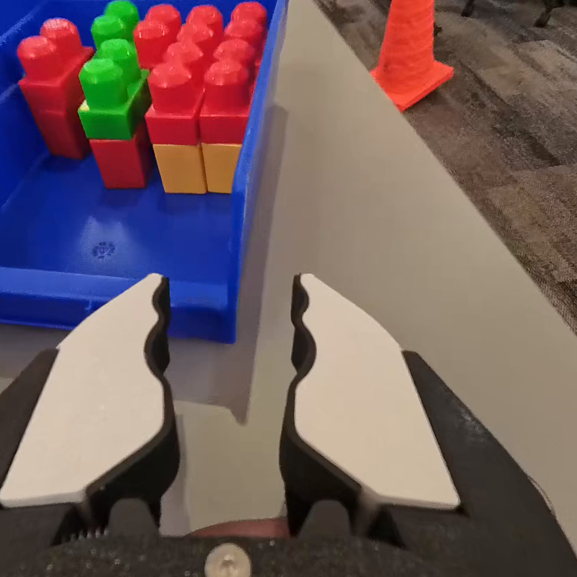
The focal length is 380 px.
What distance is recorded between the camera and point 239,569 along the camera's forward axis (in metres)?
0.049

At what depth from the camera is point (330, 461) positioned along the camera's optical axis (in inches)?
2.65

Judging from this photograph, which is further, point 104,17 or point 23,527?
point 104,17

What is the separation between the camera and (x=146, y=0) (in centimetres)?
30.7

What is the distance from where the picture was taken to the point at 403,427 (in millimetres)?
76

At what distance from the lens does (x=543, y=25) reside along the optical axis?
236.1cm

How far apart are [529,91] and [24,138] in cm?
218.3

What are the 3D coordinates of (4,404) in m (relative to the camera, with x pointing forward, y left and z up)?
(0.068, 0.058, -0.024)

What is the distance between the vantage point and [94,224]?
248 mm

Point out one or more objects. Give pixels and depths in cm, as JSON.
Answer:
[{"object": "mega blocks", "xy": [153, 89], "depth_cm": 22.2}]

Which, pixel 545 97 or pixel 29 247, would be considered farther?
pixel 545 97

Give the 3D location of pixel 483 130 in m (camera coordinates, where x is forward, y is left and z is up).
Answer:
(1.706, -0.759, 0.626)

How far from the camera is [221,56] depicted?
0.245 metres

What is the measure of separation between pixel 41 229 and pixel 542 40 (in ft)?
9.072

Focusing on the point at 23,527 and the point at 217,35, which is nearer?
the point at 23,527

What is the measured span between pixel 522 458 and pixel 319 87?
34.6 centimetres

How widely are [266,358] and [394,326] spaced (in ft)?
0.236

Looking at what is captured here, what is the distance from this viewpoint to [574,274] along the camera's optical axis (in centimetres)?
123.7
